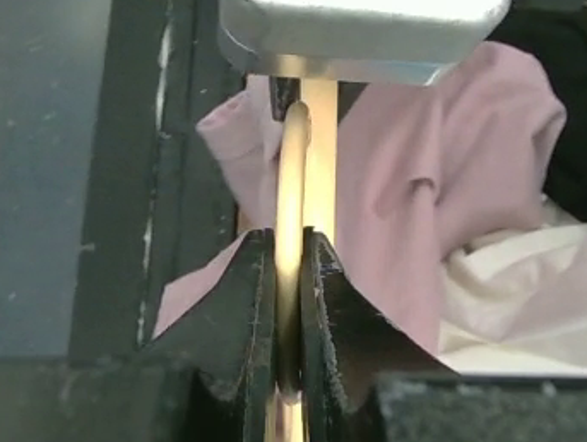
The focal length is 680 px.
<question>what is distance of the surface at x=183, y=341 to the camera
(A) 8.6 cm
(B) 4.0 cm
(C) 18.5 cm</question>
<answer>A</answer>
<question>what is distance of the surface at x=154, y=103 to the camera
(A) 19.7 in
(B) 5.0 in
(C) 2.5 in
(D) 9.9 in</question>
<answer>A</answer>
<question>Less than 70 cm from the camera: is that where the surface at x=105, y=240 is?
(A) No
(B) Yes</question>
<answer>B</answer>
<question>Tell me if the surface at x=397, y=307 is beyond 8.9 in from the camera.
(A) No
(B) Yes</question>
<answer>B</answer>
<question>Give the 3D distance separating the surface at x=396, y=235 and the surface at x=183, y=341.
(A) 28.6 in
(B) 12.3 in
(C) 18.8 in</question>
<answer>B</answer>
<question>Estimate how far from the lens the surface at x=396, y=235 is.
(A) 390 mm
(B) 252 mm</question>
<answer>A</answer>
